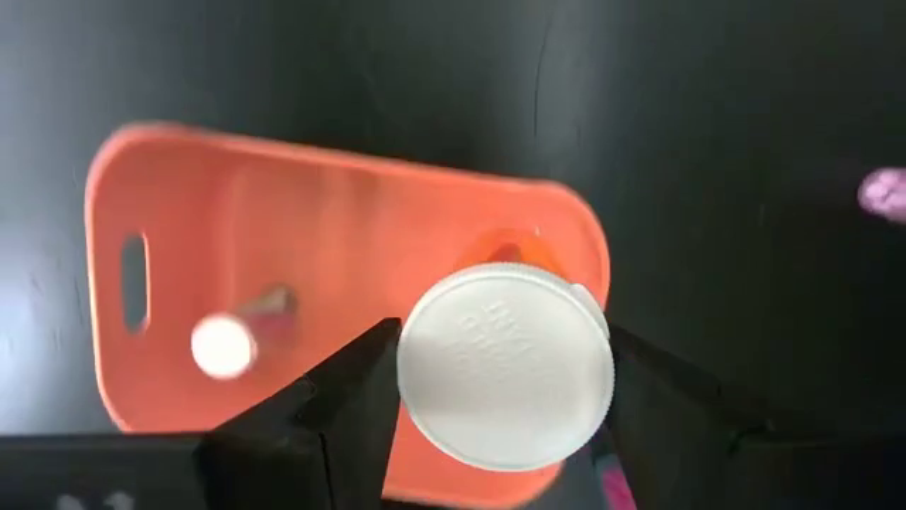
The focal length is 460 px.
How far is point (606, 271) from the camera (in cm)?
17.3
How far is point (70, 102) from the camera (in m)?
0.250
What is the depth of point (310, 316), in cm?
27.2
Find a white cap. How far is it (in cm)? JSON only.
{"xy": [506, 366], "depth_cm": 10.6}
